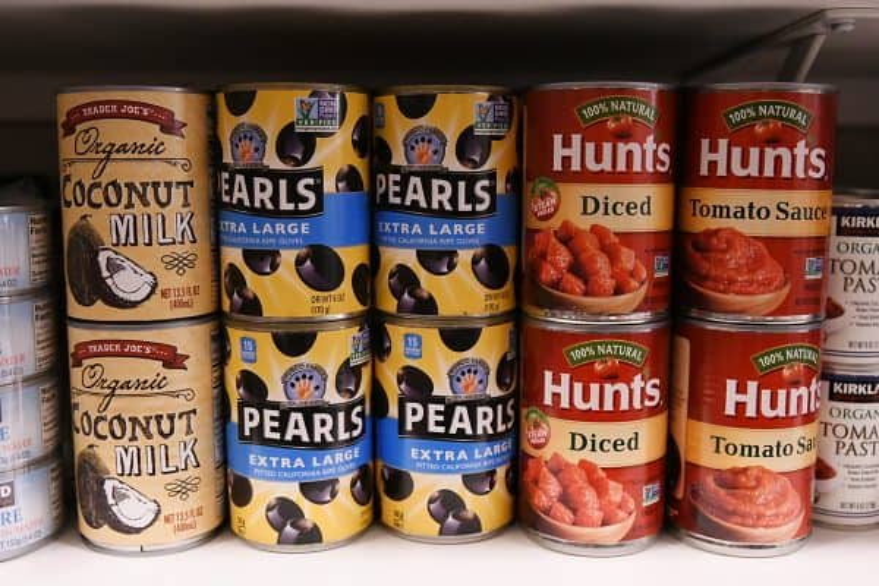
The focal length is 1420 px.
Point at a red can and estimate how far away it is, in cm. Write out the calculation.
Location: (592, 435)
Endpoints: (592, 553), (595, 324)
Span in the image = √((595 - 592)² + (553 - 324)²) = 229 px
Actual span ≈ 11.1 cm
Distance from the camera = focal length × actual span / span in the image = 1420 × 11.1 / 229 = 68.8 cm
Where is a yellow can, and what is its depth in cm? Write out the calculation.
Location: (293, 201)
Endpoints: (290, 84), (296, 318)
Span in the image = √((296 - 290)² + (318 - 84)²) = 234 px
Actual span ≈ 11.1 cm
Distance from the camera = focal length × actual span / span in the image = 1420 × 11.1 / 234 = 67.4 cm
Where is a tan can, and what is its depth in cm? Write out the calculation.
Location: (136, 204)
Endpoints: (131, 87), (142, 321)
Span in the image = √((142 - 131)² + (321 - 87)²) = 234 px
Actual span ≈ 11.0 cm
Distance from the camera = focal length × actual span / span in the image = 1420 × 11.0 / 234 = 66.8 cm
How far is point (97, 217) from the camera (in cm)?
66.9
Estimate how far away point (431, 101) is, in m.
0.673
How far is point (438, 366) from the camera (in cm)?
69.3
